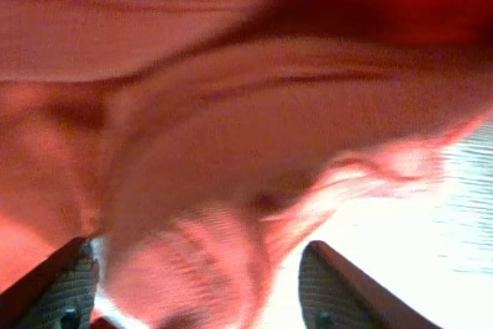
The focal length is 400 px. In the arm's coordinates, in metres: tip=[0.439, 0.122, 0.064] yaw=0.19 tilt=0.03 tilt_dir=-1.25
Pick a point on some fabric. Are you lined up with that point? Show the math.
Fabric: at (105, 62)
Going straight down, the gripper lands at: (196, 147)
Gap right in the image ≈ -0.031 m
Gap up in the image ≈ 0.028 m
Image right, in the arm's axes = (cos(yaw), sin(yaw)) = (cos(0.19), sin(0.19)) = (0.982, 0.189)
Image up, in the arm's axes = (-sin(yaw), cos(yaw)) = (-0.189, 0.982)
Move = gap right × image right + gap up × image up = -0.031 × (0.982, 0.189) + 0.028 × (-0.189, 0.982) = (-0.036, 0.022) m
Target = tip + move = (0.439, 0.122) + (-0.036, 0.022) = (0.403, 0.144) m
Length of the move = √((-0.036)² + 0.022²) = 0.042 m
Lined up (within 0.02 m)? 0.042 ≥ 0.02, so no
